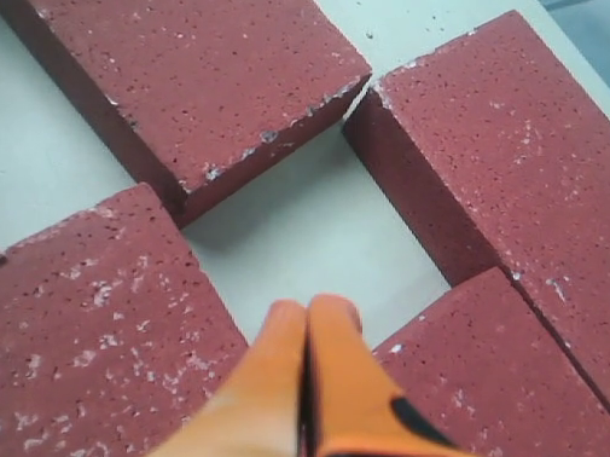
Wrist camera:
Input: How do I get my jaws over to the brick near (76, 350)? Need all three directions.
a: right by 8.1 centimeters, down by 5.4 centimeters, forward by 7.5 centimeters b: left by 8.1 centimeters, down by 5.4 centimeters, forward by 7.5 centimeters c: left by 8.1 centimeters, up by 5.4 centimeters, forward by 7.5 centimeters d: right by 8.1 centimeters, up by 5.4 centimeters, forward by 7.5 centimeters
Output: b
